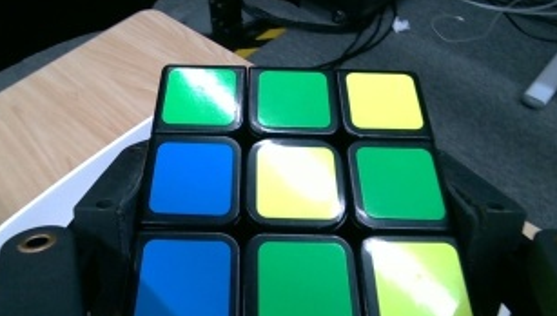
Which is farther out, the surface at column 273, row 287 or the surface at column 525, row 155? The surface at column 525, row 155
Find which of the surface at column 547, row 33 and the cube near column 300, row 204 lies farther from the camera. The surface at column 547, row 33
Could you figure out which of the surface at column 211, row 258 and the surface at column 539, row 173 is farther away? The surface at column 539, row 173
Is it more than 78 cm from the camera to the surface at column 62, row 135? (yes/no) No
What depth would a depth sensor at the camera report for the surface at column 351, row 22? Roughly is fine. 151 cm
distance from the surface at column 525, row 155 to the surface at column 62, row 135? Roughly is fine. 127 cm
